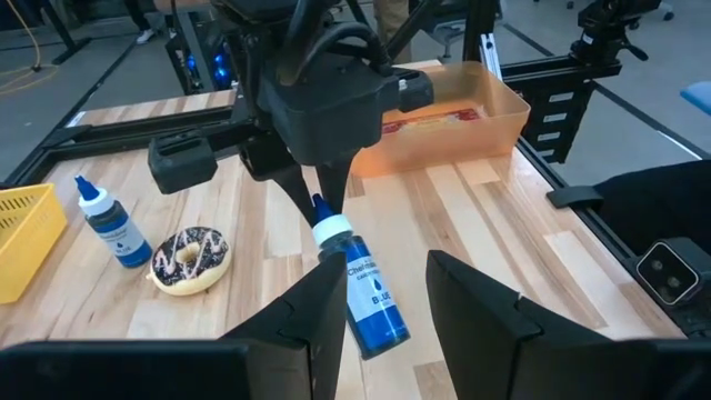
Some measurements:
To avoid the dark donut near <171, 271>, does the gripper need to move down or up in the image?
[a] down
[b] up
[b]

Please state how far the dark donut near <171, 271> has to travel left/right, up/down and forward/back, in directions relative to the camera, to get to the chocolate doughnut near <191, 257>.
1 centimeter to the right, then 1 centimeter up, then 2 centimeters forward

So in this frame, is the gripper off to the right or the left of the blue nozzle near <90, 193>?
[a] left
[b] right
[b]

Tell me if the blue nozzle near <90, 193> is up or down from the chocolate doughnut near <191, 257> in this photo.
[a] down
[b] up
[b]

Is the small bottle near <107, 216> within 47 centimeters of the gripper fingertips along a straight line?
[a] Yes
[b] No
[a]

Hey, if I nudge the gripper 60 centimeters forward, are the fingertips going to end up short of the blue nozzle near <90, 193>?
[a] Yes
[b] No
[b]

